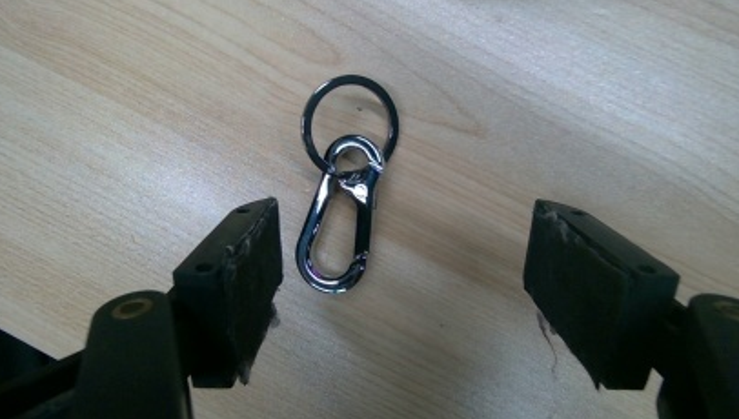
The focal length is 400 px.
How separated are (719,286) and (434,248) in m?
0.085

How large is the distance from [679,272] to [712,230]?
1.5cm

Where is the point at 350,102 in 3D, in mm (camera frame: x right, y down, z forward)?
(-6, -33, 124)

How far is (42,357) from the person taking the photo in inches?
5.92

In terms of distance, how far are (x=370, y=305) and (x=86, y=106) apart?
0.385 ft

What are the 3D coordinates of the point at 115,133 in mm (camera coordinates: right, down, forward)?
(-86, -26, 134)

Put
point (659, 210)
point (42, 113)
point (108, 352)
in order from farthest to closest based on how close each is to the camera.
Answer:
point (42, 113) → point (659, 210) → point (108, 352)

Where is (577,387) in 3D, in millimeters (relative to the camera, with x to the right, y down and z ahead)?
(65, 55, 122)

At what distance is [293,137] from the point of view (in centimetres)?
12.7

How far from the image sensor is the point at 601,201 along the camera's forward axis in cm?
11.8

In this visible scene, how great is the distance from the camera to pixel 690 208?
0.115 m

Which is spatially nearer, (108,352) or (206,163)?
(108,352)

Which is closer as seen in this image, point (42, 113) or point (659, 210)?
point (659, 210)

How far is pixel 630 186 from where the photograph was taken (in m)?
0.117

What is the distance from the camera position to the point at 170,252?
0.134m

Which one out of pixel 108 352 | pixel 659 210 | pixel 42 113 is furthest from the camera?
pixel 42 113

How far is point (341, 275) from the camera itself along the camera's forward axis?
125 mm

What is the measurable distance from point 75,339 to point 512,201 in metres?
0.157

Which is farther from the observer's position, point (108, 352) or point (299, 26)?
point (299, 26)

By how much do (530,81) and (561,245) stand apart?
58 millimetres

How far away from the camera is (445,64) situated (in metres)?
0.121

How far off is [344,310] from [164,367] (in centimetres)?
7.8

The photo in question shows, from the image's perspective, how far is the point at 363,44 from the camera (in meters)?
0.123
